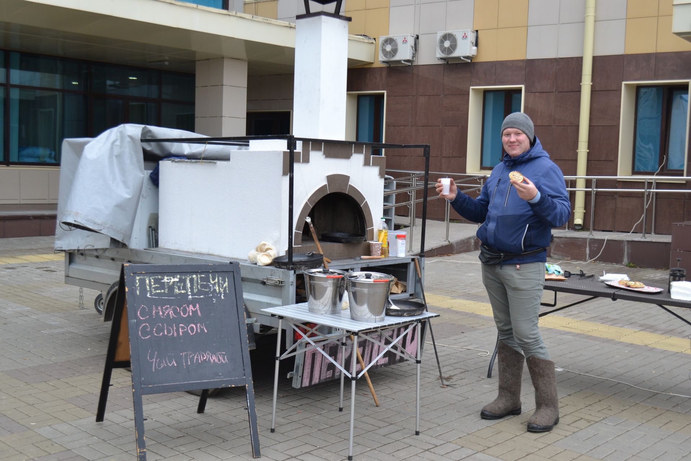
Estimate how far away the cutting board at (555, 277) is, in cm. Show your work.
Edge pixels: (544, 276), (566, 278)
Actual size ≈ 19.2 cm
Apparent size = sqrt((566 - 544)^2 + (278 - 276)^2) = 22 px
Focal length ≈ 710 px
Distance = focal length * actual size / apparent size = 710 * 19.2 / 22 = 619.6 cm
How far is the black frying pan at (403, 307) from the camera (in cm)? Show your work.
Edge pixels: (386, 307), (425, 308)
Actual size ≈ 26.8 cm
Apparent size = sqrt((425 - 386)^2 + (308 - 307)^2) = 39 px
Distance = focal length * actual size / apparent size = 710 * 26.8 / 39 = 487.9 cm
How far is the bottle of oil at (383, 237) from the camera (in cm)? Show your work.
Edge pixels: (382, 217), (384, 257)
Actual size ≈ 35.0 cm
Apparent size = sqrt((384 - 382)^2 + (257 - 217)^2) = 40 px
Distance = focal length * actual size / apparent size = 710 * 35.0 / 40 = 621.2 cm
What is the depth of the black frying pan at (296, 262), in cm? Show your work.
Edge pixels: (272, 264), (323, 258)
Actual size ≈ 38.9 cm
Apparent size = sqrt((323 - 272)^2 + (264 - 258)^2) = 51 px
Distance = focal length * actual size / apparent size = 710 * 38.9 / 51 = 541.5 cm
